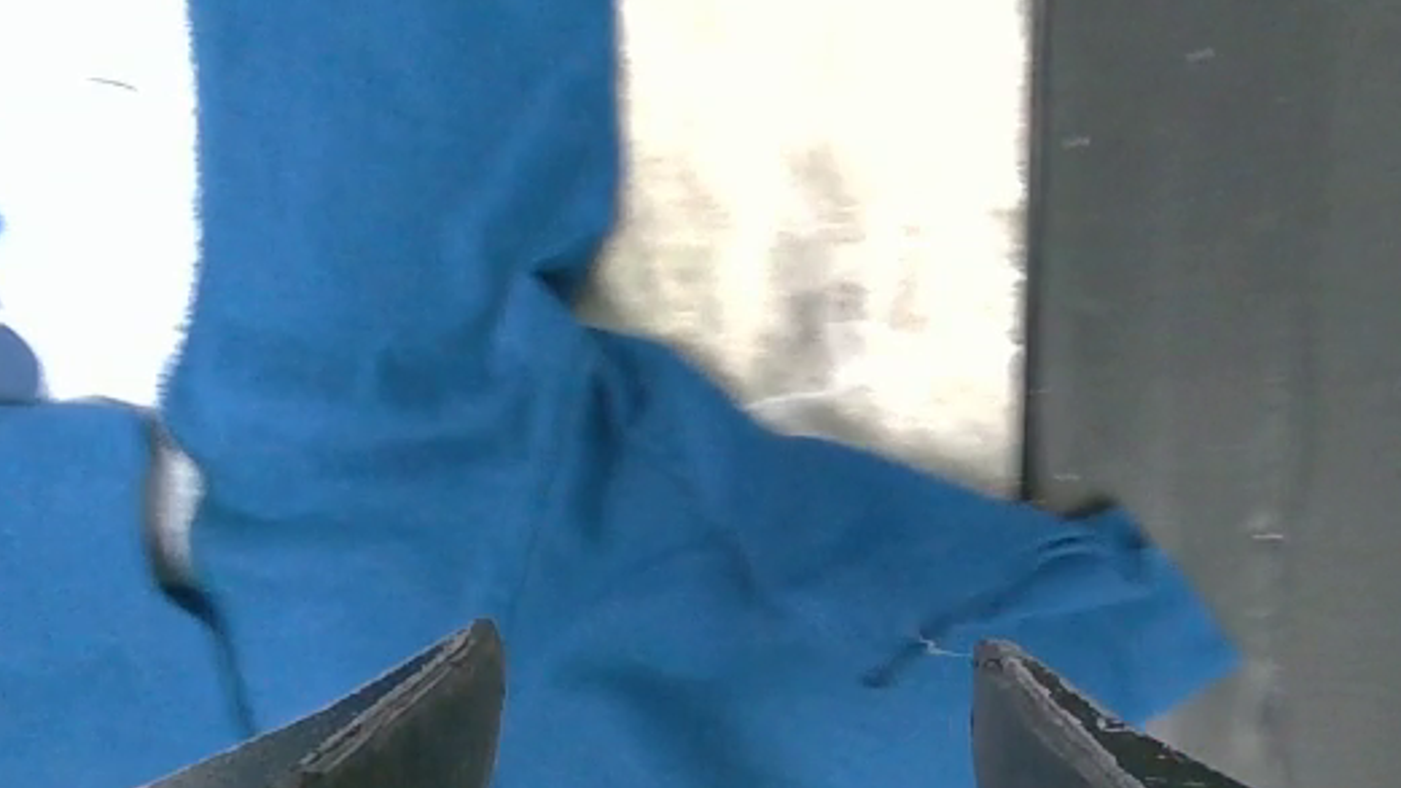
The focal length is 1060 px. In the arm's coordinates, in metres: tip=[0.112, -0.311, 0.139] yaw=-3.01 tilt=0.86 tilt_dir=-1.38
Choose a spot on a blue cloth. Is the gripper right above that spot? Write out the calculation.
Blue cloth: at (740, 609)
Going straight down, the gripper lands at: (789, 589)
Gap right in the picture ≈ -0.013 m
Gap up in the picture ≈ -0.005 m
Picture right, in the arm's axes = (cos(yaw), sin(yaw)) = (cos(-3.01), sin(-3.01)) = (-0.991, -0.131)
Picture up, in the arm's axes = (-sin(yaw), cos(yaw)) = (0.131, -0.991)
Move = gap right × picture right + gap up × picture up = -0.013 × (-0.991, -0.131) + (-0.005) × (0.131, -0.991) = (0.012, 0.007) m
Target = tip + move = (0.112, -0.311) + (0.012, 0.007) = (0.124, -0.304) m
Length of the move = √(0.012² + 0.007²) = 0.014 m
Lined up (within 0.02 m)? 0.014 < 0.02, so yes
